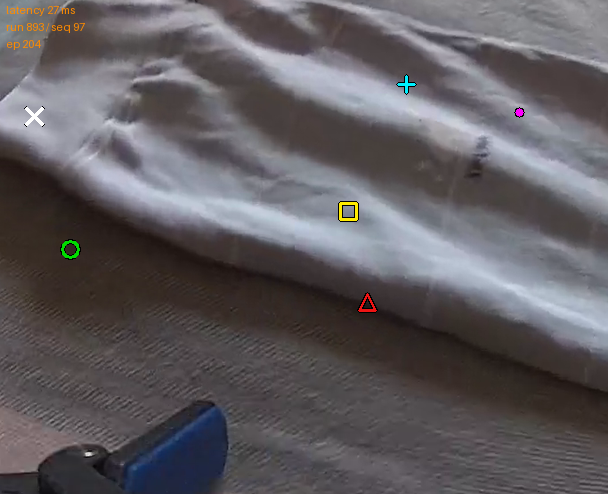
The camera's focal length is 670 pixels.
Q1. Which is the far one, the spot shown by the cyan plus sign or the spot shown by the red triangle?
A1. the spot shown by the cyan plus sign

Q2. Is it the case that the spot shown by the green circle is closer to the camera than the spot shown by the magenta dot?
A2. yes

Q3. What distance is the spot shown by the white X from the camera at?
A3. 19.0 cm

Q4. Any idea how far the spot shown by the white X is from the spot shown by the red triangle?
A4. 11.5 cm

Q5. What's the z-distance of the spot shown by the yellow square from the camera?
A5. 18.8 cm

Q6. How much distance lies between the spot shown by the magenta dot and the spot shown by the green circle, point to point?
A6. 15.3 cm

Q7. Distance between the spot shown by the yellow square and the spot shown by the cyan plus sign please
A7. 6.0 cm

